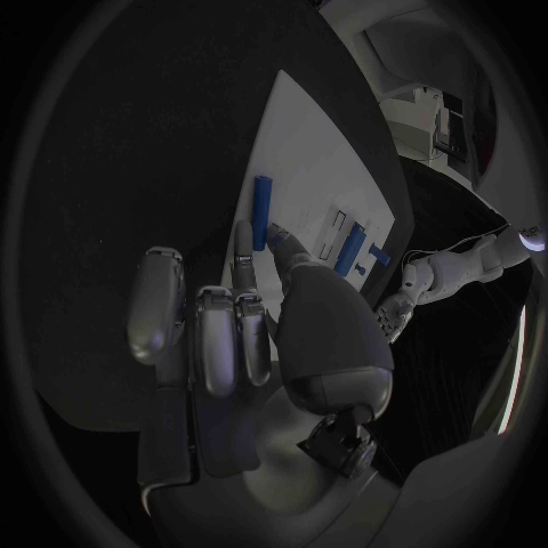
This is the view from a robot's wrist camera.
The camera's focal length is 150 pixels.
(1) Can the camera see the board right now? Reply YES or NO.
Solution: YES
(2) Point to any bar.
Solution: (x=264, y=206)
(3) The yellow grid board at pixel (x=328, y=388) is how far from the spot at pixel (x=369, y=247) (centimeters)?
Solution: Not in this picture
